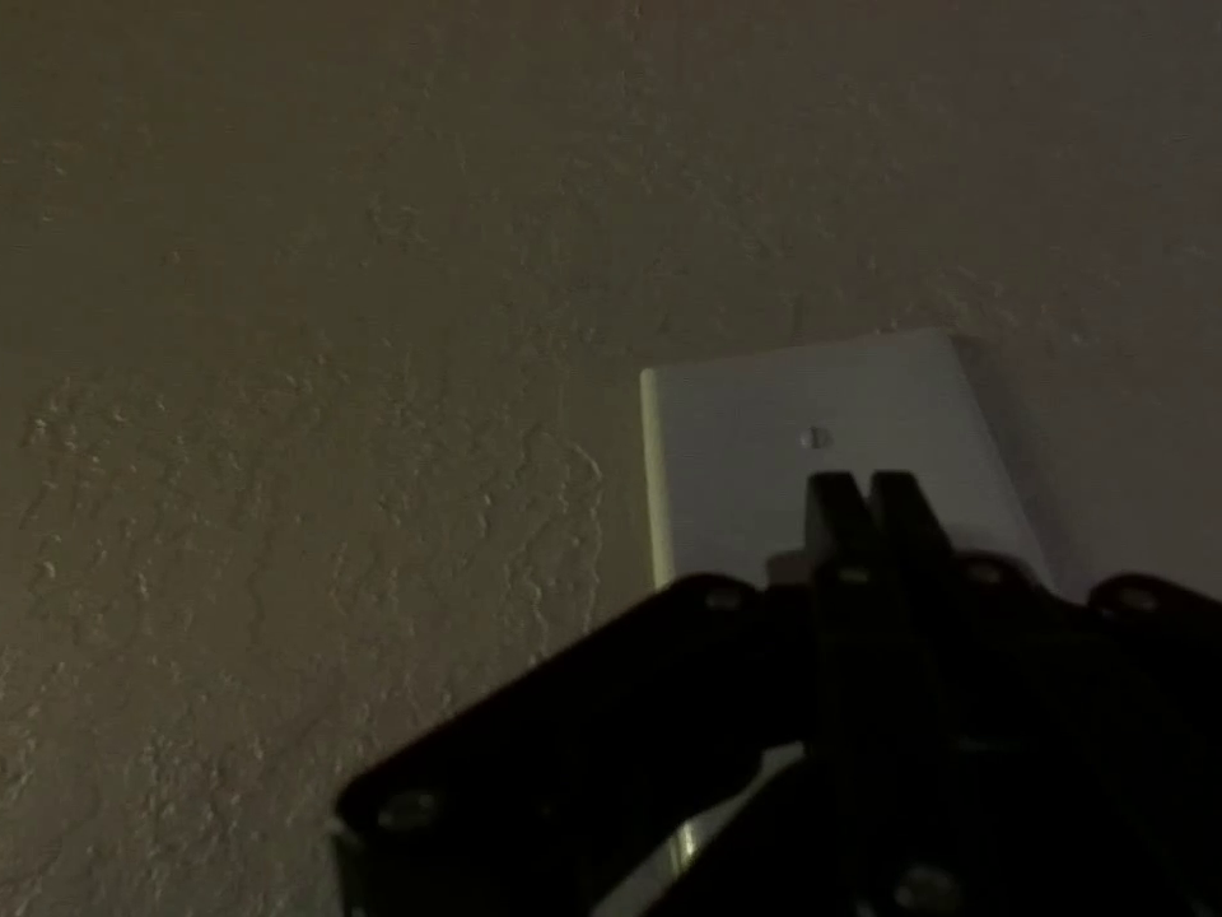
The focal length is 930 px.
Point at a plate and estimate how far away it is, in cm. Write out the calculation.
Location: (732, 460)
Edges: (648, 480), (1000, 455)
Size in the image = √((1000 − 648)² + (480 − 455)²) = 353 px
Real size ≈ 8.2 cm
Depth = focal length × real size / size in the image = 930 × 8.2 / 353 = 21.6 cm
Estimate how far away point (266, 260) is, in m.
0.30
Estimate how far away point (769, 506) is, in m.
0.21
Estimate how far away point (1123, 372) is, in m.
0.23
